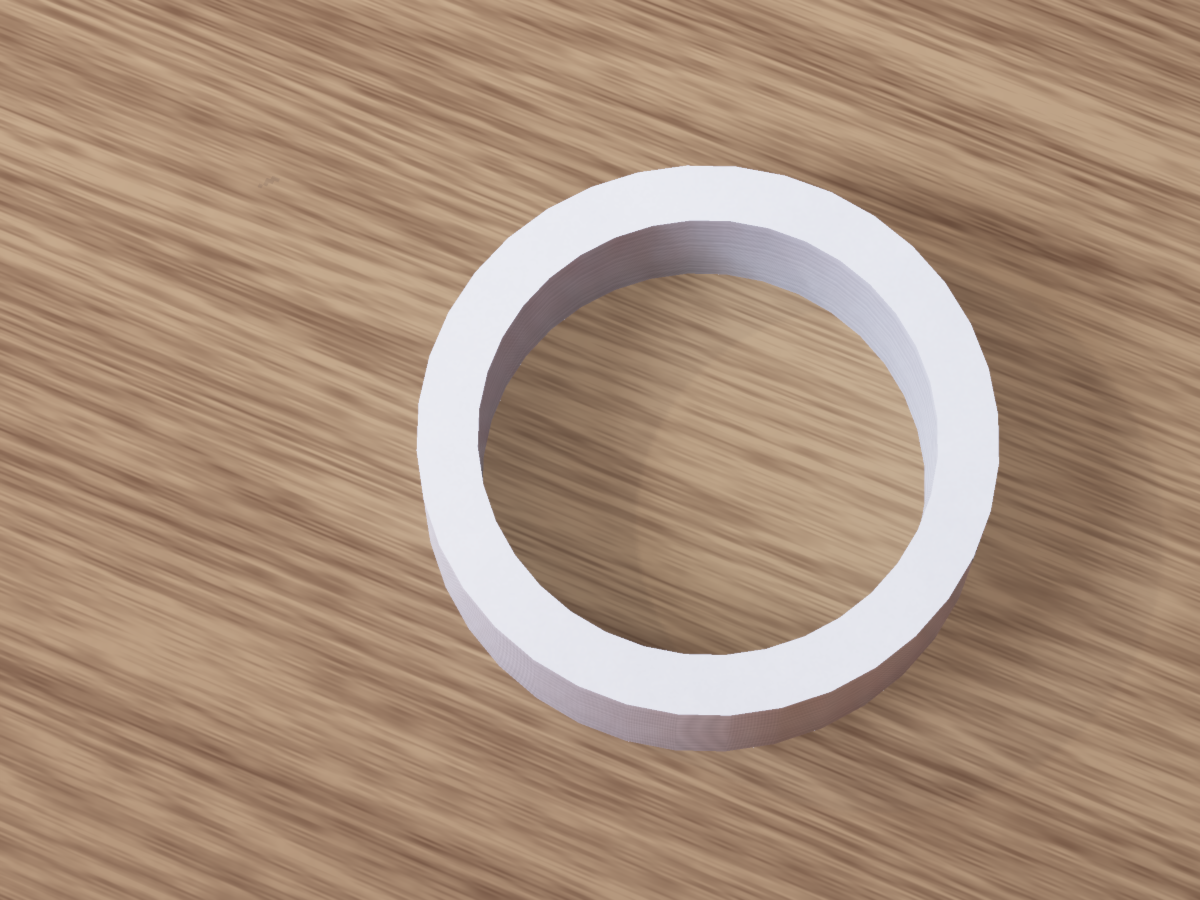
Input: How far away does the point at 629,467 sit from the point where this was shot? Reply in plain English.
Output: The estimated depth of the point at 629,467 from the camera is 22.9 inches.
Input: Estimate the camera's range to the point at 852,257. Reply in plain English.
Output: The z-distance from the camera to the point at 852,257 is 22.4 inches.
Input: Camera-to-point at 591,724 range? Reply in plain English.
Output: The point at 591,724 lies at roughly 22.2 inches from the camera.
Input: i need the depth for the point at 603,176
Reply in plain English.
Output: Measured from the camera, the point at 603,176 is 23.6 inches away.
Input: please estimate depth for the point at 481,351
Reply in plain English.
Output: From the lens, the point at 481,351 is about 22.2 inches away.
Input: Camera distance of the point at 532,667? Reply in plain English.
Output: The camera is separated from the point at 532,667 by 21.7 inches.
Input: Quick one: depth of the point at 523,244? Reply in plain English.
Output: The depth of the point at 523,244 is 22.4 inches.
